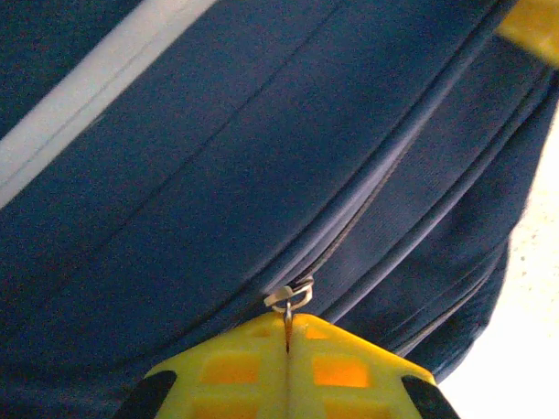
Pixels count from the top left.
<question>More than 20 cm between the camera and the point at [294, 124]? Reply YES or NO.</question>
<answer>NO.</answer>
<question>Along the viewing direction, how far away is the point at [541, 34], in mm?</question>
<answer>97</answer>
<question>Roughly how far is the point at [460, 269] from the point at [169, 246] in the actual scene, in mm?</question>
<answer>122</answer>
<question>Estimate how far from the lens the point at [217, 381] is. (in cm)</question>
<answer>7.1</answer>
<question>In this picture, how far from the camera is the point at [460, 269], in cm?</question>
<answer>14.8</answer>
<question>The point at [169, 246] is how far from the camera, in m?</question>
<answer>0.079</answer>
